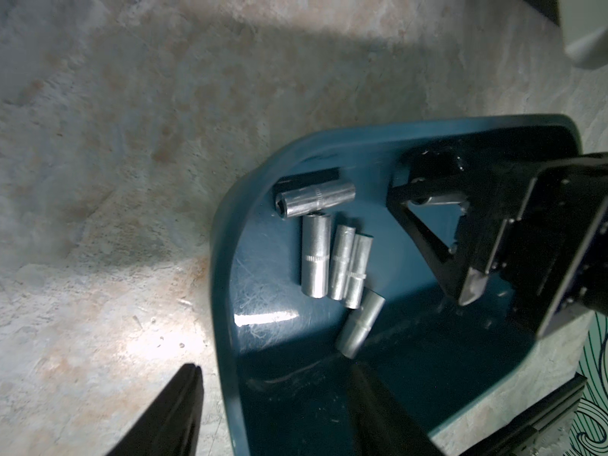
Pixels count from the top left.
Quick one: how much further out is the spot at column 342, row 236 than the spot at column 479, row 215 in mm? Roughly is fine. Just the number.
33
Taking depth into account, what's the distance between the spot at column 479, row 215 and the spot at column 424, row 114 in mm? Roughly is fine. Just the number.
98
Can you see whether the spot at column 424, row 114 or the spot at column 188, row 284 is farther from the camera?
spot at column 424, row 114
What's the distance to the spot at column 110, row 141 from the camera position in mm? Roughly is fine. Just the number.
105
